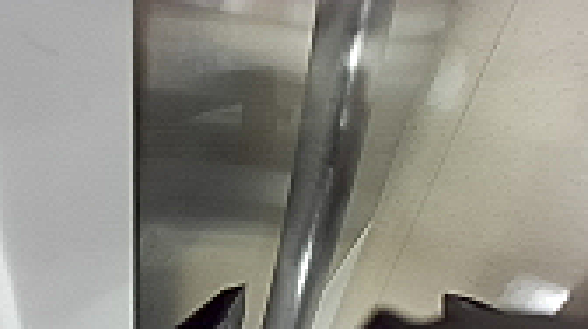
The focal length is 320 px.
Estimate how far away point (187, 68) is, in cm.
12.3
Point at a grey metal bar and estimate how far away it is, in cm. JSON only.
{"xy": [351, 26], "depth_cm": 12.8}
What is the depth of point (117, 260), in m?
0.127
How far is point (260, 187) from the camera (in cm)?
20.2
